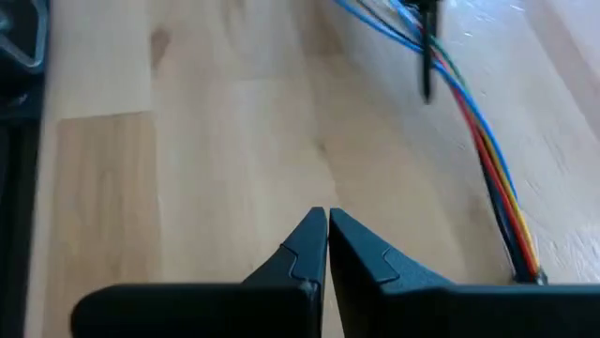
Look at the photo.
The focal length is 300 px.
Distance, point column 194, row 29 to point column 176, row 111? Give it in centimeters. Around 5.7 cm.
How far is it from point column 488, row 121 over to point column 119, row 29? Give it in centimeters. Around 22.9 cm.
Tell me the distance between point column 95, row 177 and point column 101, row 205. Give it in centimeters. Around 1.4 cm.
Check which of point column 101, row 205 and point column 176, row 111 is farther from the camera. Point column 176, row 111.
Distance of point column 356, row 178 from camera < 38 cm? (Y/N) Y.
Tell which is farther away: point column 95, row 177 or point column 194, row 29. Point column 194, row 29.
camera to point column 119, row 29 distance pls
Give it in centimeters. Around 17.5 cm.
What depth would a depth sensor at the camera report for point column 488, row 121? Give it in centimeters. Around 18.7 cm.
